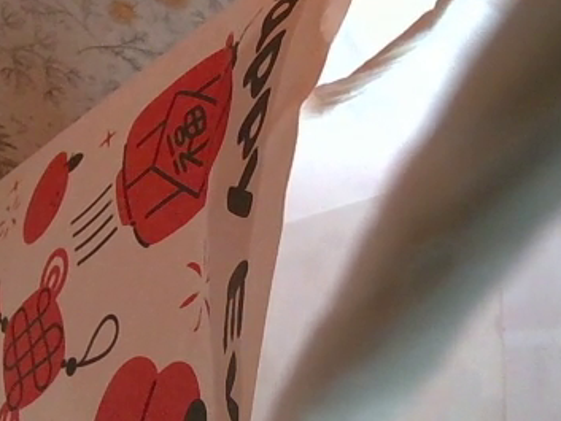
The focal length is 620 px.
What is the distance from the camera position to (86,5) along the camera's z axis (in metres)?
0.42

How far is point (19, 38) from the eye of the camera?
0.38 m

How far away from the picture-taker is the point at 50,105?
378 millimetres

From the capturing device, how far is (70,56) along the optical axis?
398 mm

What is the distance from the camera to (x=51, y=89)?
0.38 m
